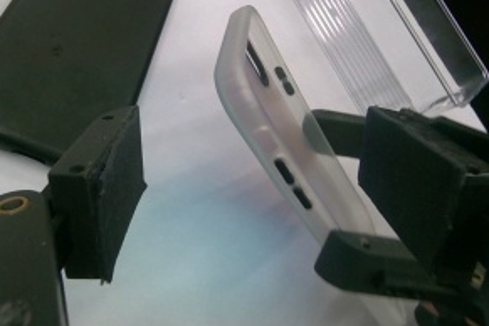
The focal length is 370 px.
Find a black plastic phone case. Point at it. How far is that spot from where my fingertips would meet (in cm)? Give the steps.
Where the fingertips would meet: at (247, 134), depth ≈ 11.2 cm
Black plastic phone case: at (56, 71), depth ≈ 18.1 cm
Ahead = object depth - fingertip depth = 18.1 - 11.2 = 6.9 cm
Right of the fingertips ≈ -8.9 cm
Down from the fingertips ≈ -3.0 cm
Distance = √(ahead² + right² + down²) = √(6.9² + (-8.9)² + (-3.0)²) = 11.7 cm
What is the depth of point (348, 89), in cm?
33.0
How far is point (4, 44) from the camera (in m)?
0.172
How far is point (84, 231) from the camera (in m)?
0.071
